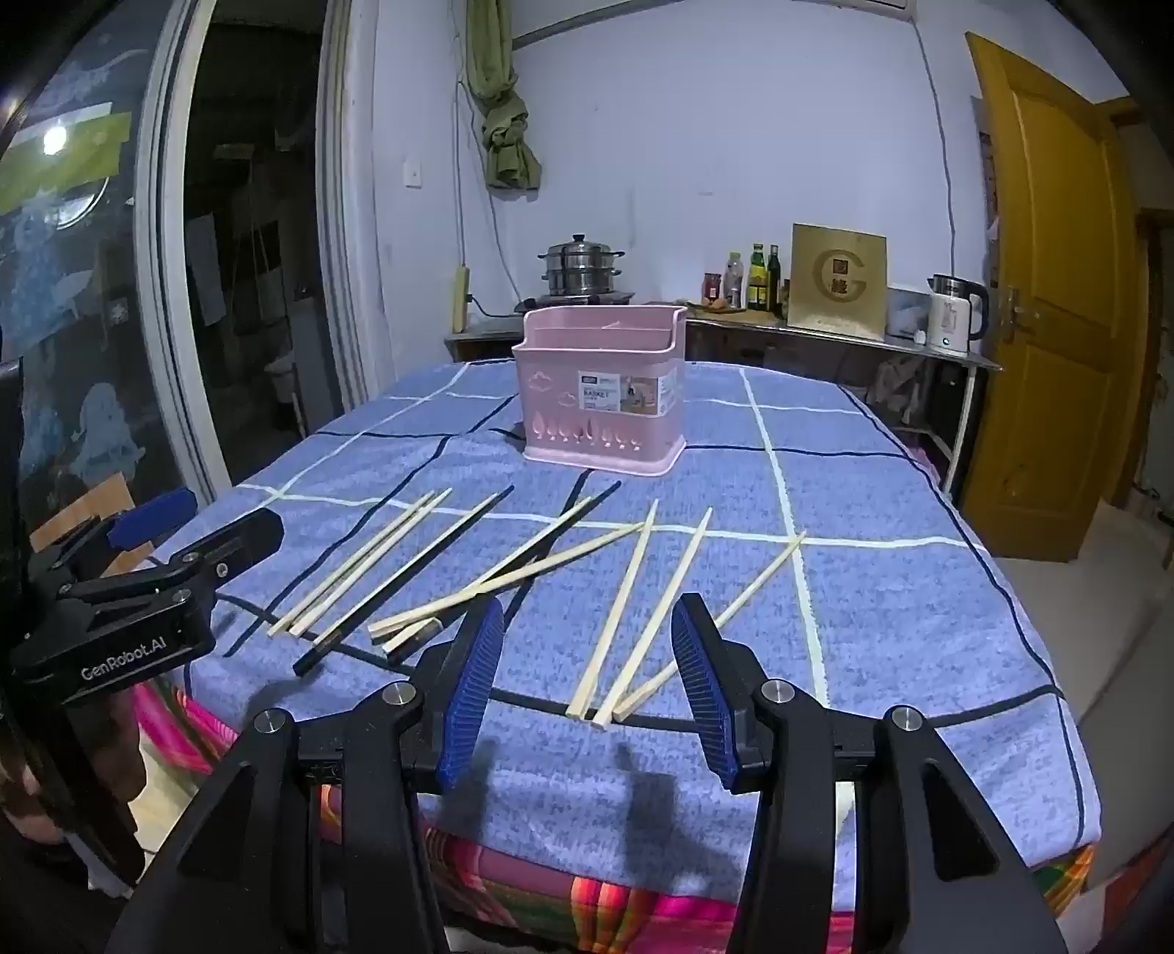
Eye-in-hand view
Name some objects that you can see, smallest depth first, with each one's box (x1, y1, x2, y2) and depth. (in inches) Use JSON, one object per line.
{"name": "wooden chopstick", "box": [591, 508, 713, 728], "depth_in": 7.2}
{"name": "wooden chopstick", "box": [613, 531, 808, 722], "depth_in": 7.4}
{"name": "wooden chopstick", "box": [566, 500, 659, 719], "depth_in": 7.8}
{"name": "wooden chopstick", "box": [293, 485, 514, 676], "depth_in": 8.7}
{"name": "wooden chopstick", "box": [369, 523, 641, 641], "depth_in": 8.8}
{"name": "wooden chopstick", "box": [429, 481, 621, 638], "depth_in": 12.1}
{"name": "pink plastic utensil holder", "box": [513, 305, 685, 476], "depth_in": 14.8}
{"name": "gold box", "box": [788, 224, 888, 340], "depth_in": 39.6}

